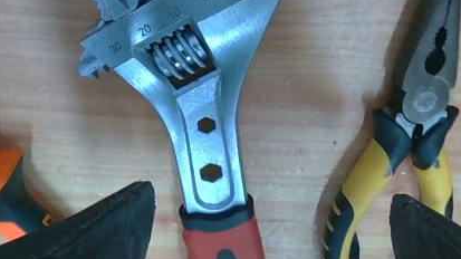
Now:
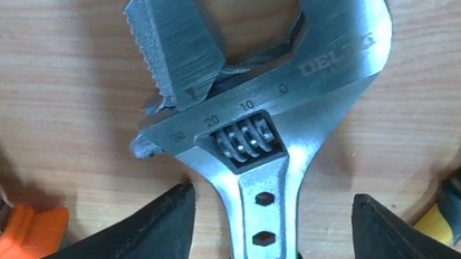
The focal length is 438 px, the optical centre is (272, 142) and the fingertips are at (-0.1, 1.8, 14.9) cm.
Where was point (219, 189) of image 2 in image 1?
[161, 113]
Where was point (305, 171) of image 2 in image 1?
[239, 91]
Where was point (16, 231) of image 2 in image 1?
out of view
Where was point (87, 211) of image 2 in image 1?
[43, 155]
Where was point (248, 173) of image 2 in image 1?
[187, 95]
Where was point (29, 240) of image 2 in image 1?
out of view
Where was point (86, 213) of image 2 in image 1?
[41, 157]
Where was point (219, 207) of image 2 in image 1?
[168, 147]
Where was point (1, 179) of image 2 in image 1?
out of view
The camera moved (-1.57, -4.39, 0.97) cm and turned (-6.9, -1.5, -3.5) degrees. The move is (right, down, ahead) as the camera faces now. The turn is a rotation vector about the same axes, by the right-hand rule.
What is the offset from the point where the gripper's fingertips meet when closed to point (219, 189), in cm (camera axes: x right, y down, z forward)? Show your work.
Match in image 1: (161, 113)
Lens distortion: small
Without the rotation = (161, 113) rotated by (6.9, 1.5, 3.5) degrees = (175, 53)
Parallax in y = 53 − 189 = -136 px
Pixels from centre = 53 − 142 = -89 px
Depth = (focal length × move down − pixels from centre × move ahead) ÷ parallax = (438 × (-4.39) − (-89) × 0.97) ÷ (-136) = (-1922.82 − (-86.33)) ÷ (-136) = -1836.49 ÷ (-136) = 13.5 cm
Right of the camera = (x − centre x) × depth ÷ focal length = (219 − 272) × 13.5 ÷ 438 = -1.6 cm
Down from the camera = (y − centre y) × depth ÷ focal length = (189 − 142) × 13.5 ÷ 438 = 1.4 cm
From the fingertips = (right, down, depth) − fingertips = (-1.6, 1.4, 13.5) − (-0.1, 1.8, 14.9) = (-1.5, -0.4, -1.4) cm
Between the fingers? maybe
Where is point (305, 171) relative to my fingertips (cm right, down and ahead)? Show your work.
Match in image 1: (239, 91)
Lens distortion: small
Without the rotation = (239, 91) rotated by (6.9, 1.5, 3.5) degrees = (255, 35)
Parallax in y = 35 − 171 = -136 px
Pixels from centre = 35 − 142 = -107 px
Depth = (focal length × move down − pixels from centre × move ahead) ÷ parallax = (438 × (-4.39) − (-107) × 0.97) ÷ (-136) = (-1922.82 − (-103.79)) ÷ (-136) = -1819.03 ÷ (-136) = 13.4 cm
Right of the camera = (x − centre x) × depth ÷ focal length = (305 − 272) × 13.4 ÷ 438 = 1.0 cm
Down from the camera = (y − centre y) × depth ÷ focal length = (171 − 142) × 13.4 ÷ 438 = 0.9 cm
From the fingertips = (right, down, depth) − fingertips = (1.0, 0.9, 13.4) − (-0.1, 1.8, 14.9) = (1.1, -0.9, -1.5) cm
Between the fingers? no
